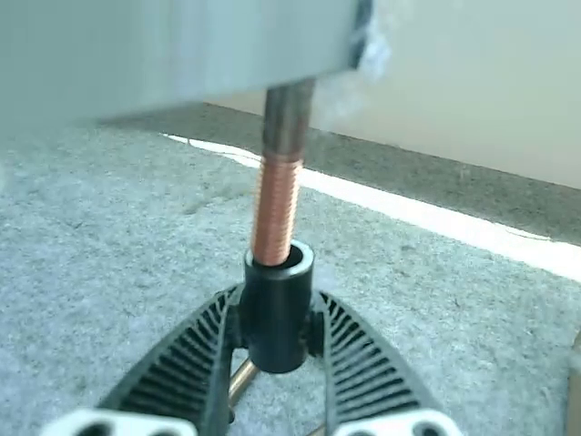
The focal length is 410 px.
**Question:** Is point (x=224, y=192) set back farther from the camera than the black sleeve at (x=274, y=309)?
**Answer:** yes

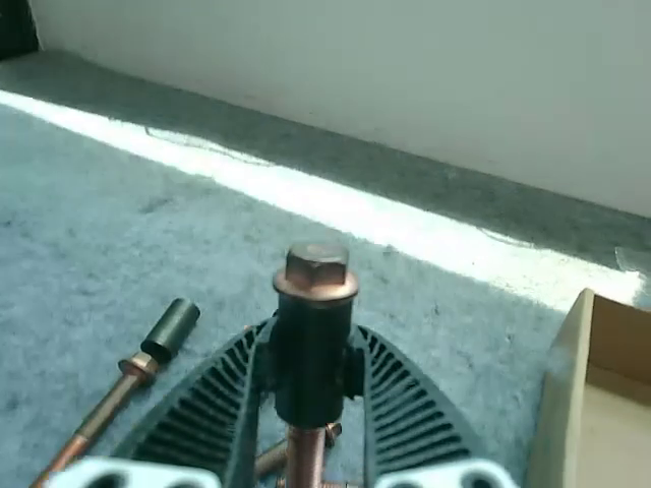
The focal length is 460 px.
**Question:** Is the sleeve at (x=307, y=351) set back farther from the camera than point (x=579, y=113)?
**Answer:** no

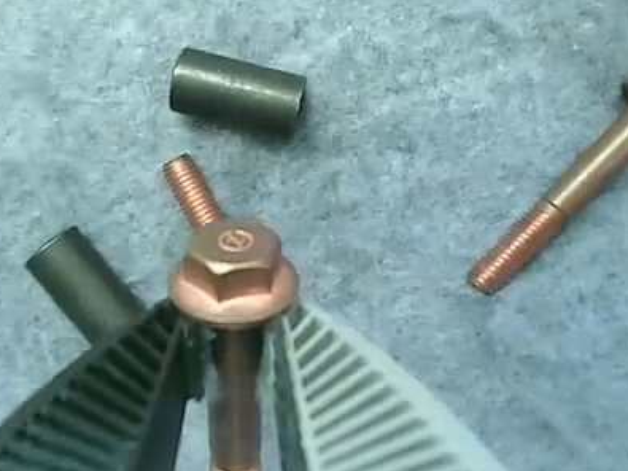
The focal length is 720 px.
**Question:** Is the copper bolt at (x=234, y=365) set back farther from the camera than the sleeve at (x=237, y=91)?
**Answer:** no

